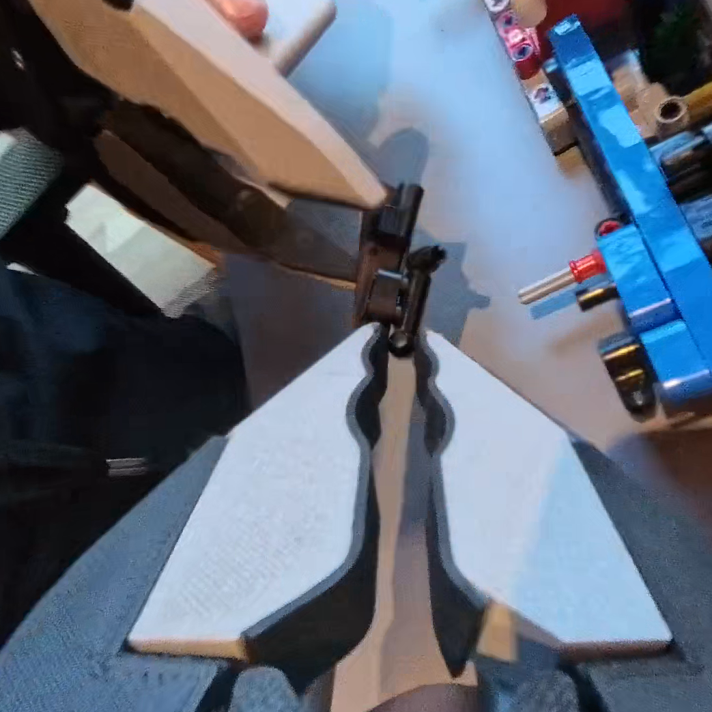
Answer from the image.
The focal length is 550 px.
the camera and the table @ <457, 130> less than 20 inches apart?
Yes.
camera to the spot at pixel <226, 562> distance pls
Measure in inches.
2.9 inches.
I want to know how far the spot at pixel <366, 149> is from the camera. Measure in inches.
9.3 inches.
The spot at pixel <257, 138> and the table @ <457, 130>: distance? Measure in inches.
4.2 inches.
